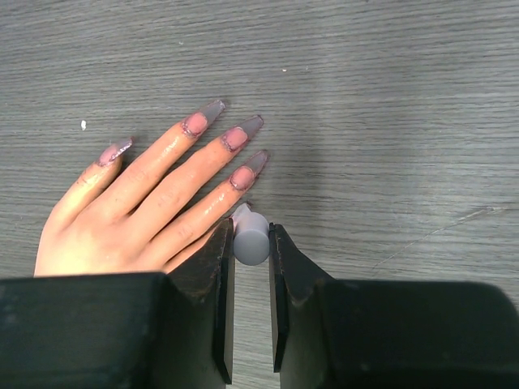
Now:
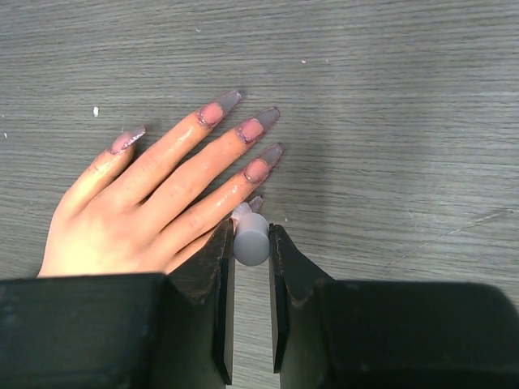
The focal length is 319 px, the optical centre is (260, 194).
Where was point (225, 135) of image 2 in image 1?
[210, 144]
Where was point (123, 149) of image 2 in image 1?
[111, 161]
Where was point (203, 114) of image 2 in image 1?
[187, 124]
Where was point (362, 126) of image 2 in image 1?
[344, 130]
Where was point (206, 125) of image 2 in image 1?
[191, 135]
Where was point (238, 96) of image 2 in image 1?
[222, 105]
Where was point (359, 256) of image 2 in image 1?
[347, 258]
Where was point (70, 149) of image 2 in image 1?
[59, 163]
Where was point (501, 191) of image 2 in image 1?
[480, 190]
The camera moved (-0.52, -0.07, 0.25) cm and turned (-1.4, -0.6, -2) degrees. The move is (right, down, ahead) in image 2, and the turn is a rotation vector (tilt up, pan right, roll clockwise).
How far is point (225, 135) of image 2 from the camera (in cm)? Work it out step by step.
In image 1: (210, 144)
Lens distortion: small
Corrected for the turn = (210, 144) rotated by (1.4, 0.6, 2) degrees = (215, 134)
Parallax in x = 215 - 225 = -10 px
Pixels from centre = 215 - 260 = -45 px
Depth = (focal length * move right - pixels from centre * move ahead) / parallax = (319 * (-0.52) - (-45) * 0.25) / (-10) = (-165.88 - (-11.25)) / (-10) = -154.63 / (-10) = 15.5 cm
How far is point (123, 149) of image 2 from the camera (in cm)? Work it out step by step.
In image 1: (111, 161)
Lens distortion: small
Corrected for the turn = (111, 161) rotated by (1.4, 0.6, 2) degrees = (116, 148)
Parallax in x = 116 - 123 = -7 px, too small to triangulate
Depth by eye: about 17.4 cm
